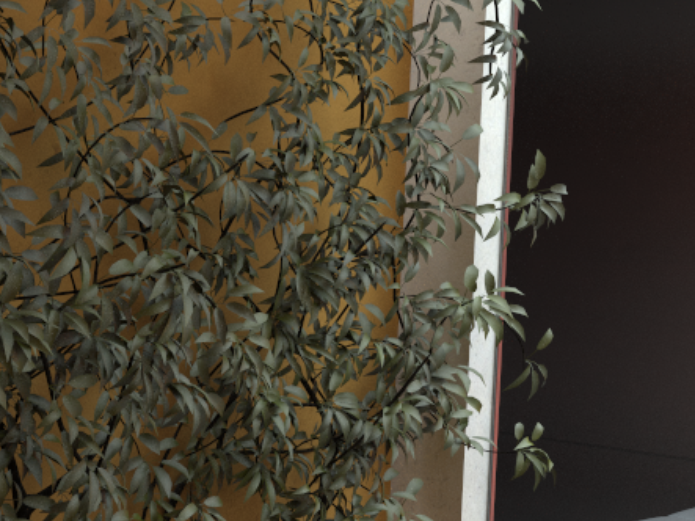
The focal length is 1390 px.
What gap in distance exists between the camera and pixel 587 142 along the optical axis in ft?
23.6

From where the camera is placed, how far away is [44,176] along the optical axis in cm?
297

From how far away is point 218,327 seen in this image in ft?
8.77

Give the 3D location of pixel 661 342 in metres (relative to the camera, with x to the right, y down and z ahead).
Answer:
(1.57, 0.41, 6.87)

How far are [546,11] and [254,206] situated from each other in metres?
4.31

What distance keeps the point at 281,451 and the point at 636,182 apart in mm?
3933

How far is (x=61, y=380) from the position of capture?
263 centimetres

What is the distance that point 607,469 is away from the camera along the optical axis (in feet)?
23.2

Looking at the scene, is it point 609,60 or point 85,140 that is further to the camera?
point 609,60

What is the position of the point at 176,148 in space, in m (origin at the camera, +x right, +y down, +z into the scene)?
(-0.31, -0.20, 2.53)

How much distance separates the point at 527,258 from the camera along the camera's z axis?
7.41 metres

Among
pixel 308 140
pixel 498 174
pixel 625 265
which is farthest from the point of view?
pixel 625 265

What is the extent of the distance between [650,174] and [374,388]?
11.6 feet

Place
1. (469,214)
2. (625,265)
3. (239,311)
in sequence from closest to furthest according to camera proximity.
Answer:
(239,311) → (469,214) → (625,265)

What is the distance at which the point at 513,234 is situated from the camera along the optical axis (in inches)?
294

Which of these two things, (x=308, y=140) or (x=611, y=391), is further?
(x=611, y=391)

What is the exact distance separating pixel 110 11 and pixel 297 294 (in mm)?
752

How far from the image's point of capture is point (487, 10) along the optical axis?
3.71m

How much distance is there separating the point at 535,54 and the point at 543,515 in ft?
8.06

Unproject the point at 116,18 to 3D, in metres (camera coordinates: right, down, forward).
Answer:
(-0.44, -0.46, 2.69)

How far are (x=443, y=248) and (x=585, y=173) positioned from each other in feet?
11.7

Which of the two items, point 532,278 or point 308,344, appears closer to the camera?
point 308,344

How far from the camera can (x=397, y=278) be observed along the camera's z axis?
3.86 m
